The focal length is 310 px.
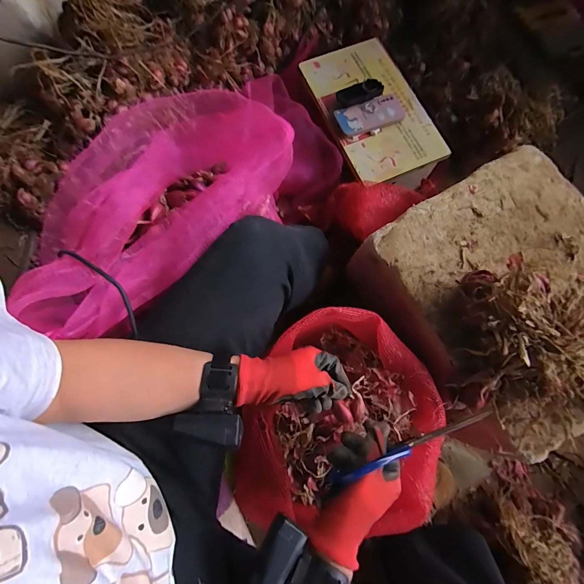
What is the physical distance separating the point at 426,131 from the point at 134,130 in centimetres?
72.7

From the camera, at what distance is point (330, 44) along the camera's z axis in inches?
34.64

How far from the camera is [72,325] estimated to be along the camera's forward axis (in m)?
0.343

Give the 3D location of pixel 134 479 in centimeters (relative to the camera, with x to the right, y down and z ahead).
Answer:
(-13.7, 16.2, 26.7)

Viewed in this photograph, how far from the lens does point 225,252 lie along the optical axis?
0.351 meters

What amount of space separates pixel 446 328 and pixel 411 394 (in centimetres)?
12.3

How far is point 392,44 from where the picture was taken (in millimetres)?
958

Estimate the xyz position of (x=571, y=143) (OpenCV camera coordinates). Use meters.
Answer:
(0.919, -0.488, 1.014)

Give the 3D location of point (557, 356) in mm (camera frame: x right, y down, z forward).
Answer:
(337, 82, 392)

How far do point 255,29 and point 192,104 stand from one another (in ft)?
0.797

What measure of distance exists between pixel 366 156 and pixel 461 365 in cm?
51.3

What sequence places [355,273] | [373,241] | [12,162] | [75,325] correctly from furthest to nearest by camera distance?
[12,162]
[355,273]
[373,241]
[75,325]

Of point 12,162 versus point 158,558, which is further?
point 12,162

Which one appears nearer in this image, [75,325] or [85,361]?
[85,361]

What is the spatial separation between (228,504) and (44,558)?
0.329 m

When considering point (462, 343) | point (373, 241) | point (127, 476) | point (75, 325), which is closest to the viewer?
point (127, 476)

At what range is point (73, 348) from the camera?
306 mm

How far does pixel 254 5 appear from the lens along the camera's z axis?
77.5 centimetres

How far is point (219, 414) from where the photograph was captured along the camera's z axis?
32.7 cm

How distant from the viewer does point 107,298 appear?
363mm

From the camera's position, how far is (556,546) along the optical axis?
0.598 m

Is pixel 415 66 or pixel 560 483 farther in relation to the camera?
pixel 415 66

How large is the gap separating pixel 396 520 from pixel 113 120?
976mm
